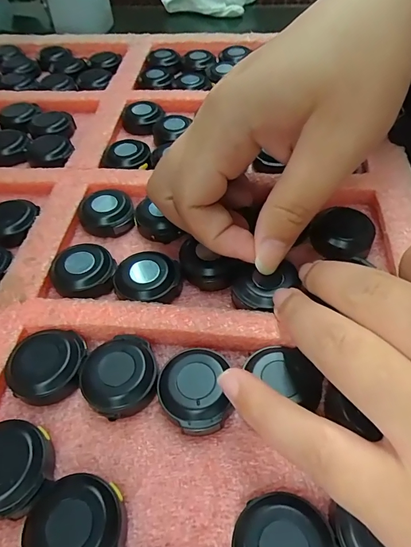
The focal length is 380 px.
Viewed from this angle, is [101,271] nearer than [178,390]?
No

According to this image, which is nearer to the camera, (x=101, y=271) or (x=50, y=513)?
(x=50, y=513)

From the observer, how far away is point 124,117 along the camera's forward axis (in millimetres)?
270

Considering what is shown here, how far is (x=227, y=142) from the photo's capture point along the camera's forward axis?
143 mm

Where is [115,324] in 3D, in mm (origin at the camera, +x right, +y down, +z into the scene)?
(-38, 21, 160)

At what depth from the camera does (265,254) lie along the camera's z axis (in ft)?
0.53

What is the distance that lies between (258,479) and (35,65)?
36.1 cm

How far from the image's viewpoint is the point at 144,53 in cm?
33.2

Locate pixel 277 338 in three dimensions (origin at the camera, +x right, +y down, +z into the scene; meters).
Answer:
(0.028, 0.026, 0.152)

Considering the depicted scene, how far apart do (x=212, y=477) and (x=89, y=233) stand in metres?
0.14

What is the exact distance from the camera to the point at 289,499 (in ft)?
0.39

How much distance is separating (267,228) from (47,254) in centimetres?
10.7

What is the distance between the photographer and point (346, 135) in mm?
137

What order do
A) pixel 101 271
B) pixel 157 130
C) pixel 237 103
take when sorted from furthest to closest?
pixel 157 130, pixel 101 271, pixel 237 103

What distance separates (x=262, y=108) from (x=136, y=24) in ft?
1.36

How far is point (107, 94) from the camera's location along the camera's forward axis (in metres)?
0.28

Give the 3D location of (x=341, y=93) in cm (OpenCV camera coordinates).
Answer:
(4.7, -6.2, 13.3)

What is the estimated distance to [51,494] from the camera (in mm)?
121

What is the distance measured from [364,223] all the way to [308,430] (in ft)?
0.39

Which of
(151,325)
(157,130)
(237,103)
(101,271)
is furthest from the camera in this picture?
(157,130)

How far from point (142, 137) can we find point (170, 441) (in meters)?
0.20

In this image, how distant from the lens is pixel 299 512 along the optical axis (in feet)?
0.38

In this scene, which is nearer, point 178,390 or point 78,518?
point 78,518
